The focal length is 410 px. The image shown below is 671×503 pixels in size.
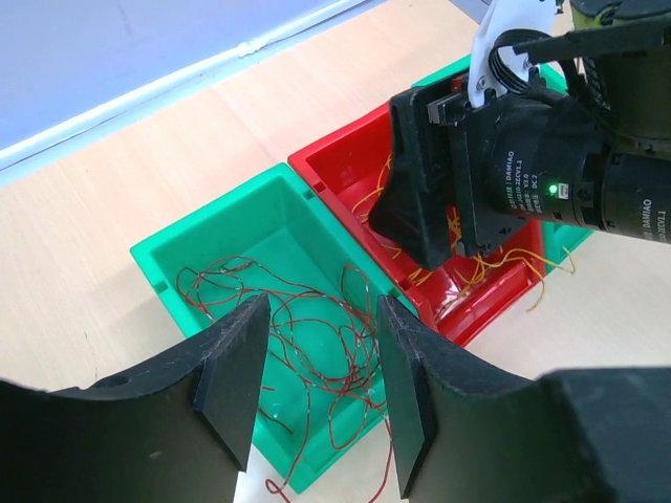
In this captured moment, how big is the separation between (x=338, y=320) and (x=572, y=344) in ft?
0.630

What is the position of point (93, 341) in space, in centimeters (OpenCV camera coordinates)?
(-18.5, 6.3, 30.8)

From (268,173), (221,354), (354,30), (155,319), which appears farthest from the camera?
(354,30)

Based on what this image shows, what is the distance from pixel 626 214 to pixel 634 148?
2.5 centimetres

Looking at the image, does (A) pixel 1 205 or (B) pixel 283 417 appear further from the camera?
(A) pixel 1 205

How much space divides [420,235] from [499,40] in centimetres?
10.0

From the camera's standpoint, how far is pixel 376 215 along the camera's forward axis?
27.6 cm

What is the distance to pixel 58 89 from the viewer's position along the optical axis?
1.198ft

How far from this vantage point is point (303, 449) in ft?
0.799

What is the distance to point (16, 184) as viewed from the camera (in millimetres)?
358

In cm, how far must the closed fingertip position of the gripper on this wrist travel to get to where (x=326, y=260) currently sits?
15.7

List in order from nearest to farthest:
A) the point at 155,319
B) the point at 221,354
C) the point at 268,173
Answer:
the point at 221,354 < the point at 268,173 < the point at 155,319

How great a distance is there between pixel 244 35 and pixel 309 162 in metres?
0.242

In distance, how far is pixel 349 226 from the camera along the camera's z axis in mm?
270

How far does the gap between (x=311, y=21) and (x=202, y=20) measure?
0.130 metres

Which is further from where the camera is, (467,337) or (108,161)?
(108,161)

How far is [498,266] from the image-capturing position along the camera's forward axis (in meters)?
0.309

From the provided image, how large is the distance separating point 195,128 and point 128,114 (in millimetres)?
75

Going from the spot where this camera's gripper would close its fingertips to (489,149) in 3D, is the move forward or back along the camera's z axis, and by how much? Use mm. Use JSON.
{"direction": "forward", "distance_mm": 46}

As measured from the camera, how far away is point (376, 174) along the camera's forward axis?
14.61 inches

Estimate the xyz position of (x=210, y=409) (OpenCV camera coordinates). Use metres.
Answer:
(-0.026, 0.030, 0.082)

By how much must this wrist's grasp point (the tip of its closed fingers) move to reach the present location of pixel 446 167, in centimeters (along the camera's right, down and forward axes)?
(6.0, -6.2, 5.9)

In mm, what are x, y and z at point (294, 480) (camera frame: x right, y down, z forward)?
(-26, 129, 236)

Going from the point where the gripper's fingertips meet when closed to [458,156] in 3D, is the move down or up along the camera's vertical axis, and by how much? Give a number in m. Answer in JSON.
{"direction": "up", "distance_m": 0.064}

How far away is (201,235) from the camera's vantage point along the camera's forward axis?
27.9 centimetres

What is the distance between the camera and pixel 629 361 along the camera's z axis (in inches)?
12.89

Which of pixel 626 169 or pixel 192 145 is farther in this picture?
pixel 192 145
